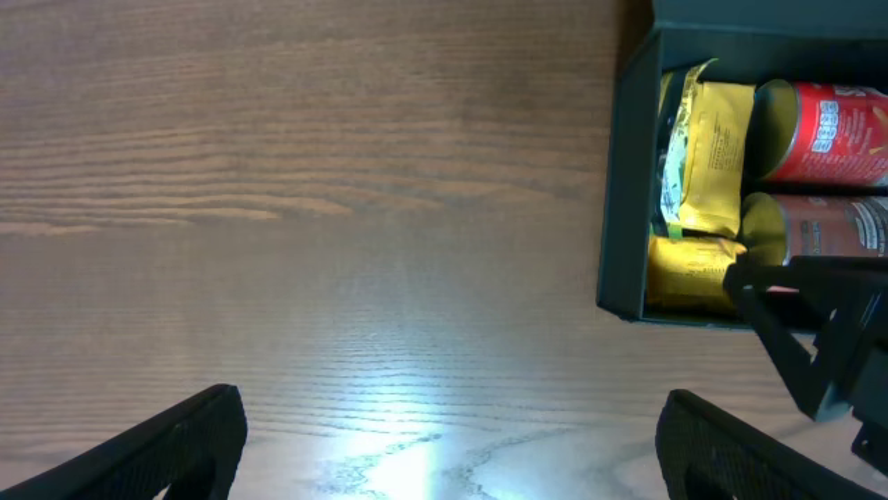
<question>Would someone who claims the long yellow packet near (723, 99) lies right of the image centre be mistaken?
A. no B. yes</question>
<answer>A</answer>
<question>Would the container near (819, 125) be in the half of this photo touching the neighbouring image if the neighbour went on the left?
A. yes B. no</question>
<answer>B</answer>
<question>Which way should a virtual pan shift the view, left or right, so that the long yellow packet near (723, 99) drifts toward the centre?
A. right B. left</question>
<answer>A</answer>
<question>Which side of the container near (819, 125) do I nudge, left or right, so it ends up closer to the middle of the image?
A. left B. right</question>
<answer>B</answer>
